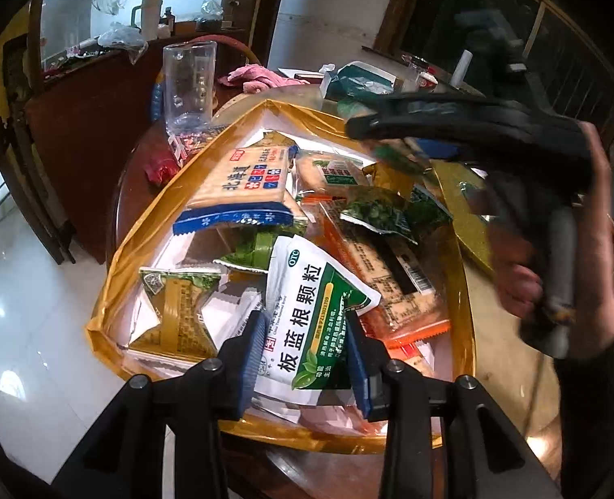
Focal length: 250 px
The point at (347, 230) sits 16.6 centimeters from the camera.
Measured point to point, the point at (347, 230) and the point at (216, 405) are 13.2 centimeters apart.
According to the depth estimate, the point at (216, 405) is 6.1 centimeters from the camera.
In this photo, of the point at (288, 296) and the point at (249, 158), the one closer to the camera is the point at (288, 296).
